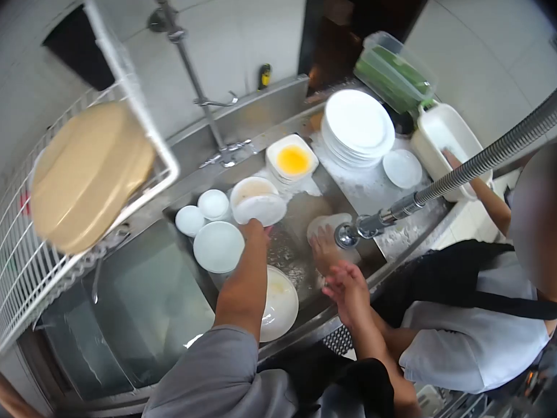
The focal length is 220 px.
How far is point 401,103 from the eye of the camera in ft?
2.525

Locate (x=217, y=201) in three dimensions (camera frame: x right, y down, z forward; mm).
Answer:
(-220, -29, 784)

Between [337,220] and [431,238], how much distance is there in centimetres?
35.0

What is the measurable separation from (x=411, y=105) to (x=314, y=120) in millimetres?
456

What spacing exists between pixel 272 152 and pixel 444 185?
0.612 metres

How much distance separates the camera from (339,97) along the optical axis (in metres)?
0.618

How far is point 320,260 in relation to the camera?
2.096 feet

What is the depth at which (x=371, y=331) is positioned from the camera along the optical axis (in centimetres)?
36.9

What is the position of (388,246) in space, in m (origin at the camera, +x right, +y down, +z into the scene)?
(0.377, 0.126, 0.691)

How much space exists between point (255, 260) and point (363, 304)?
280 mm

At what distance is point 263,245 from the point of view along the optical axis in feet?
2.028

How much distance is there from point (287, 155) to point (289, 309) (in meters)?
0.520

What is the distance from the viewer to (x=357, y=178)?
73.0 cm

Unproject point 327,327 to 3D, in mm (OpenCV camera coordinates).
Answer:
(144, 339, 566)

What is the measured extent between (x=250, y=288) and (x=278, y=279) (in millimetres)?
227

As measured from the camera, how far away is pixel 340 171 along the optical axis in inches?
28.60

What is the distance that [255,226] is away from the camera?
647mm

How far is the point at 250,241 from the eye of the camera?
59.7 centimetres
